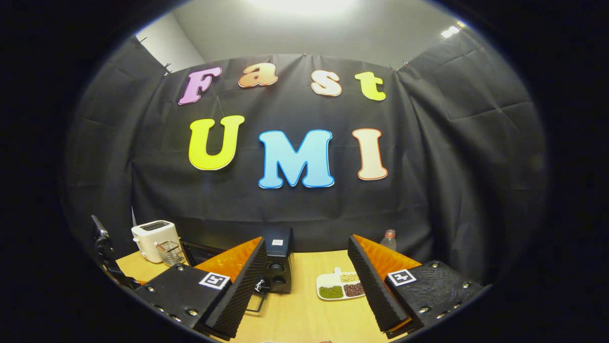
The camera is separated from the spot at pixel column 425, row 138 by 72.6 centimetres.
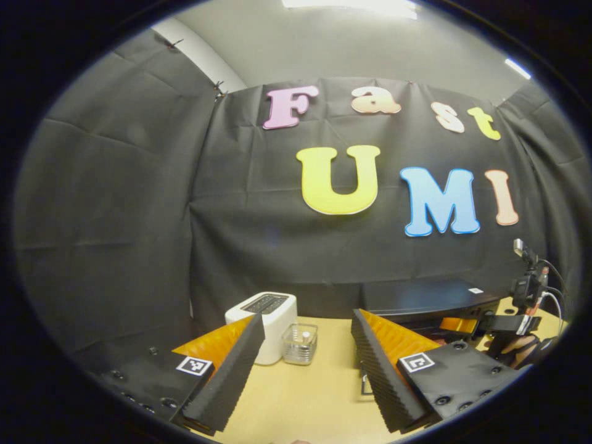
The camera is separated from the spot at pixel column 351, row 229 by 72.4 centimetres.
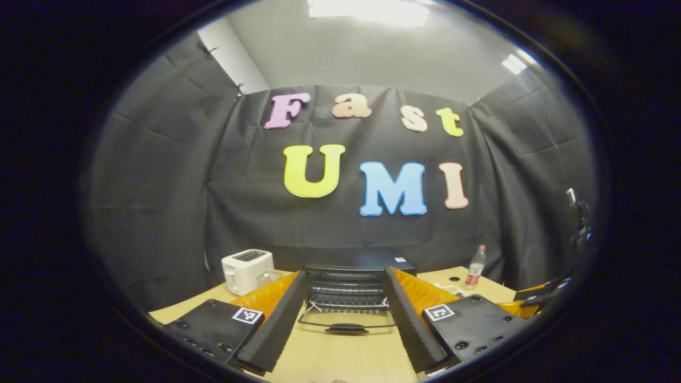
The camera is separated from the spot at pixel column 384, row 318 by 40.4 centimetres.
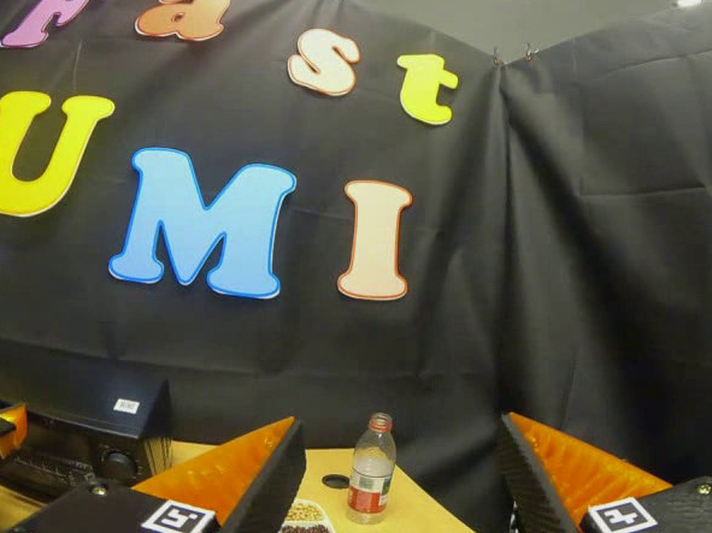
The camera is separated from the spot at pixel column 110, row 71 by 61.8 centimetres.
